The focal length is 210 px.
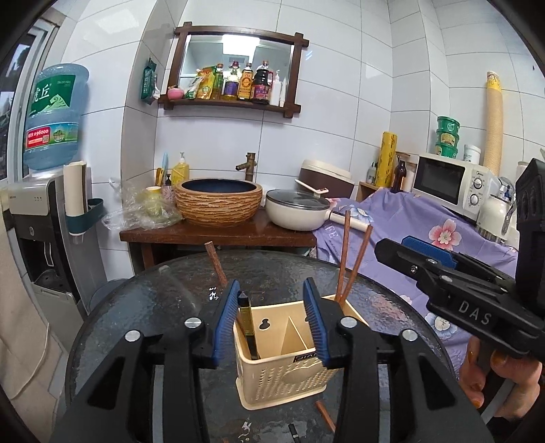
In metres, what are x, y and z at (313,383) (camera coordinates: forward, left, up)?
(0.223, -0.055, -0.207)

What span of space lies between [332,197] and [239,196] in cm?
50.4

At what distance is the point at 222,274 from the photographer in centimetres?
19.9

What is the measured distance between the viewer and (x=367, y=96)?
108.5 centimetres

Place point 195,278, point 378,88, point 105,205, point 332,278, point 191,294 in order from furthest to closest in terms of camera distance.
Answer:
point 378,88 > point 105,205 > point 332,278 > point 195,278 > point 191,294

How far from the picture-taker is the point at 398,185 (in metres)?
1.000

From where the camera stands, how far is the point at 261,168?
1150 mm

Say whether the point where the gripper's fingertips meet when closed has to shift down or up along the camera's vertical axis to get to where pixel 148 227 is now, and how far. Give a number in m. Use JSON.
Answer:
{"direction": "up", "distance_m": 0.042}

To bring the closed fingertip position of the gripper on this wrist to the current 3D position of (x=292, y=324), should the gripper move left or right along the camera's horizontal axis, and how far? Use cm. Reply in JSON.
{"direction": "right", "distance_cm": 2.4}

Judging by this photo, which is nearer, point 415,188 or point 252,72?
point 252,72

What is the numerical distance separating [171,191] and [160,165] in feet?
0.804

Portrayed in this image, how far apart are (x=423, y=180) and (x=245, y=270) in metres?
1.010

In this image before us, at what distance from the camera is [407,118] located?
101.4cm

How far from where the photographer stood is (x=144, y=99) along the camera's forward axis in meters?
0.642

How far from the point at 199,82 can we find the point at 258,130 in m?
0.429

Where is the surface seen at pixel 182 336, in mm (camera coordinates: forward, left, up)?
(69, 35, -42)

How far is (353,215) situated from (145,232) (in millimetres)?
845

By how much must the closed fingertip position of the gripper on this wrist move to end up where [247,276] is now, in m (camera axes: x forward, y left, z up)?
(0.414, 0.066, -0.090)

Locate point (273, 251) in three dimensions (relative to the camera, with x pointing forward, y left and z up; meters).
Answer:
(0.688, -0.002, -0.073)

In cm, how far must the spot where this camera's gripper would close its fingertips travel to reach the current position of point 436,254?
14.4

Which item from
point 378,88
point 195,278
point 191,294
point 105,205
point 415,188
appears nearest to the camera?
point 191,294

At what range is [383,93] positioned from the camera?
1.090 m

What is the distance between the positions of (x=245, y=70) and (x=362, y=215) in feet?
3.042

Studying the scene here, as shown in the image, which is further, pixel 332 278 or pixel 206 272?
pixel 332 278

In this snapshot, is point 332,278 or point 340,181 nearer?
point 332,278

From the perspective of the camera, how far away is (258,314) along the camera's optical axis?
8.75 inches

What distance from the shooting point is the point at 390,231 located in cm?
84.7
